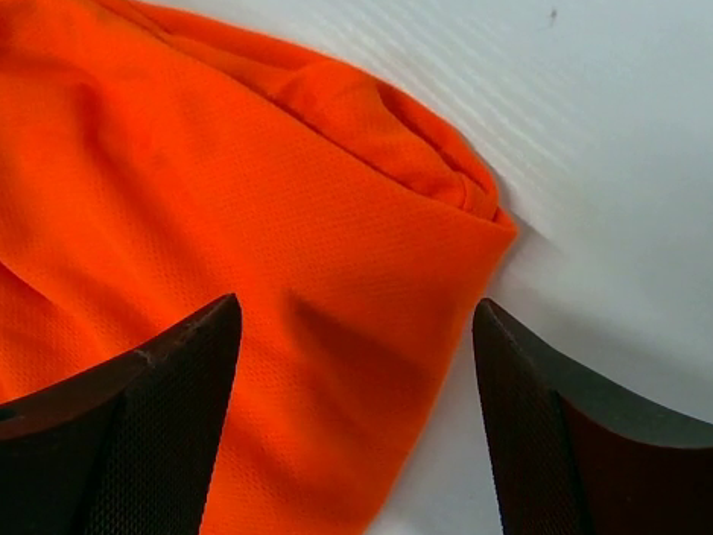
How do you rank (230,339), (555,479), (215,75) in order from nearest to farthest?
(555,479)
(230,339)
(215,75)

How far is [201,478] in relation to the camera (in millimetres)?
121

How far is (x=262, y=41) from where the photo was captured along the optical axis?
197mm

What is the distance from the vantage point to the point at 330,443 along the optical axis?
0.612ft

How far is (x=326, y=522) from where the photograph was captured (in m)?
0.187

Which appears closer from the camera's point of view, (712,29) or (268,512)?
(712,29)

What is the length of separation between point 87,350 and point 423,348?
0.120m

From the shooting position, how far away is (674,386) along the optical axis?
16.8 cm

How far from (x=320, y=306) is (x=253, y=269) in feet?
0.082

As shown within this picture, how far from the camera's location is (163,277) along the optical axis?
0.651ft

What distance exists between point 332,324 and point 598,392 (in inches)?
4.17

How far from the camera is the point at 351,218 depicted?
17.5 centimetres

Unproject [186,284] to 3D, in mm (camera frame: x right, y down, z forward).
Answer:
(-55, 6, 197)

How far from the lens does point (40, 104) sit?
21.1 centimetres

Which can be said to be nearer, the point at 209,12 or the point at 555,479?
the point at 555,479

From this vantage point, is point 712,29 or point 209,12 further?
point 209,12

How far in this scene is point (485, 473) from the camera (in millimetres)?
186

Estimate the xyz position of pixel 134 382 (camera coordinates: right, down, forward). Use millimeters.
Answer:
(-34, 17, 93)

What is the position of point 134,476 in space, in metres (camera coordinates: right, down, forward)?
(-0.032, 0.030, 0.088)

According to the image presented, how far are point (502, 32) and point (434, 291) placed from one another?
82 millimetres

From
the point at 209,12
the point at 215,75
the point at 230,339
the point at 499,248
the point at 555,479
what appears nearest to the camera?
the point at 555,479

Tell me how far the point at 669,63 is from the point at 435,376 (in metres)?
0.114
